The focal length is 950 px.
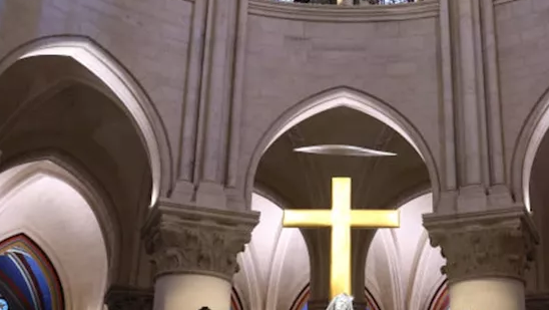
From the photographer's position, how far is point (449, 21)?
49.2 feet

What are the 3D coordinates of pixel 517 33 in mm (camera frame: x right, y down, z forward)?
(3795, -1892, 14770)

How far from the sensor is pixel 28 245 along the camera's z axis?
75.6ft

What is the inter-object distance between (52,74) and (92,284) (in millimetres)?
7639

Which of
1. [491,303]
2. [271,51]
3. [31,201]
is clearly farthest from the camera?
[31,201]

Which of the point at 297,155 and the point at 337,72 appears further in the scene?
the point at 297,155

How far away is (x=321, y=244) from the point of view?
19.1 m

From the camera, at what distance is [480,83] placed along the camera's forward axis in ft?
47.4

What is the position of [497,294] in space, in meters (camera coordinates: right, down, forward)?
(3.15, 1.96, 13.09)

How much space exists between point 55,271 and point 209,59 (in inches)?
406

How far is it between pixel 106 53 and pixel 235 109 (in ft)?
6.75

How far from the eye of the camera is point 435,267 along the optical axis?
76.1ft

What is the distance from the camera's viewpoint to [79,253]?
23040 millimetres

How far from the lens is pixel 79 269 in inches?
906

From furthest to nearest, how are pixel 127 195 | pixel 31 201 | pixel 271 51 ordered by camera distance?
pixel 31 201 > pixel 127 195 > pixel 271 51

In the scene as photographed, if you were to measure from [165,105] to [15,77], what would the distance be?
3.27 m

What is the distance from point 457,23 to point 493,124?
1.87m

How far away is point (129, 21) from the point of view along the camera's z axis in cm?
1484

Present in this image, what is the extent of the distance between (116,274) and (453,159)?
7269 mm

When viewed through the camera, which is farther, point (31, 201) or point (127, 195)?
point (31, 201)

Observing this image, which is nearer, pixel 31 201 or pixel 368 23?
pixel 368 23

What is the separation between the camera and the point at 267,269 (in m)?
23.0

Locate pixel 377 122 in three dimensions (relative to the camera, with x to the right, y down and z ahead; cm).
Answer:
(196, -61, 1806)
